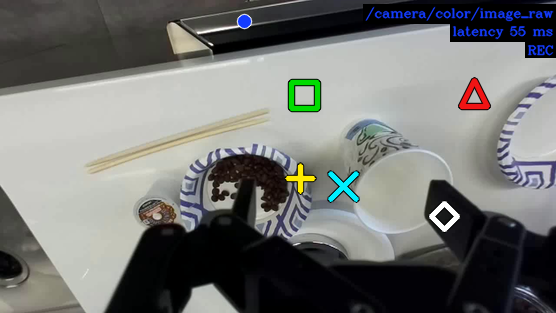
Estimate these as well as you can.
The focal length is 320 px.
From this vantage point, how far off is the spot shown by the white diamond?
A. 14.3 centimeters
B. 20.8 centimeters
A
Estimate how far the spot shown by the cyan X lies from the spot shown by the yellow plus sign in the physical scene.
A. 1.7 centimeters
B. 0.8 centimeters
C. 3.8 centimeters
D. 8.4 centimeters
D
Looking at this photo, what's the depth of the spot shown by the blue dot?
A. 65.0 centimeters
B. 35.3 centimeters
B
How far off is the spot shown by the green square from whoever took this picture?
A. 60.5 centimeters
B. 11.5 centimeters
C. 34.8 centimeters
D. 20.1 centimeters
C
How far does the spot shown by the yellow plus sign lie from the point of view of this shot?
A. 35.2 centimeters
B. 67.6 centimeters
A
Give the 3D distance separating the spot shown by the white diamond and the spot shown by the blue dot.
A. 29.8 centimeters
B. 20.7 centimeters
A
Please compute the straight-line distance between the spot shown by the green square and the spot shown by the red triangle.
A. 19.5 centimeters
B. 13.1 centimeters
A
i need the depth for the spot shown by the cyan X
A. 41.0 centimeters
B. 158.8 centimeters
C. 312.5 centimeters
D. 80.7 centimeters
A
